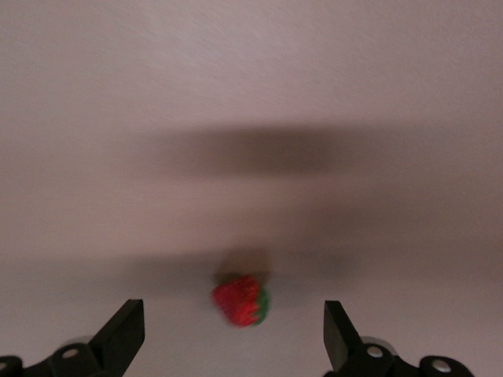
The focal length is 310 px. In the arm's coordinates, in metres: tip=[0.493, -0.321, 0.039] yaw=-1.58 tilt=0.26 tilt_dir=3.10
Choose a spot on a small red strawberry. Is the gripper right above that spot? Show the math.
Small red strawberry: at (241, 298)
Spot straight below the gripper: (238, 262)
Gap right in the picture: about 0.002 m
Gap up in the picture: about -0.015 m
Picture right, in the arm's axes = (cos(yaw), sin(yaw)) = (cos(-1.58), sin(-1.58)) = (-0.009, -1.000)
Picture up, in the arm's axes = (-sin(yaw), cos(yaw)) = (1.000, -0.009)
Move = gap right * picture right + gap up * picture up = 0.002 * (-0.009, -1.000) + (-0.015) * (1.000, -0.009) = (-0.015, -0.002) m
New position = tip + move = (0.493, -0.321) + (-0.015, -0.002) = (0.478, -0.323) m
Length of the move = sqrt((-0.015)^2 + (-0.002)^2) = 0.015 m
Lined up (within 0.02 m)? 0.015 < 0.02, so yes
